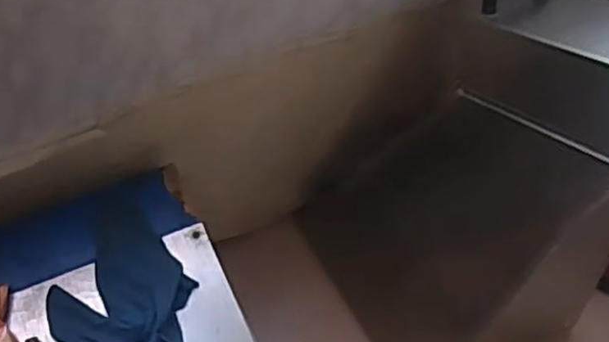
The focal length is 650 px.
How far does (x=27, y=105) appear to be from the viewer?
2.891 ft

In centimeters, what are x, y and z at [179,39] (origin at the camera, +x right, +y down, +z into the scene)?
(-18.1, -18.9, 93.0)

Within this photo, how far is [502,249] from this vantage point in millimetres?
1300

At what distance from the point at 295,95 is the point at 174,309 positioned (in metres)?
0.45

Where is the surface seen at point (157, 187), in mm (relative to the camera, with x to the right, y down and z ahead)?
(-239, 27, 1040)

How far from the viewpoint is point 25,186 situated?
935mm

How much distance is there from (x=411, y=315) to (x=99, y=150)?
759mm

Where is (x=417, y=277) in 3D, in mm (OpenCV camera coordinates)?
(215, 218, 1412)

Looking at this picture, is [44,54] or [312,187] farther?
[312,187]

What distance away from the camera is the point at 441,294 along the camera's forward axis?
1.39 metres

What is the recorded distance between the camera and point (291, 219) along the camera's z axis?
58.82 inches

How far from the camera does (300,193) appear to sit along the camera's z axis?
144.9cm

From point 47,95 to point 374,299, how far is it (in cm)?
85.8

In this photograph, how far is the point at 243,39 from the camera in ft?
3.31

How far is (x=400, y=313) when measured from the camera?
1443 mm

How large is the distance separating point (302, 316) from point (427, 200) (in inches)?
14.77

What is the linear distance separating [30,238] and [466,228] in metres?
0.80

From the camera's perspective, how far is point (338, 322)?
1.48m

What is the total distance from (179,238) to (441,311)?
2.028 feet
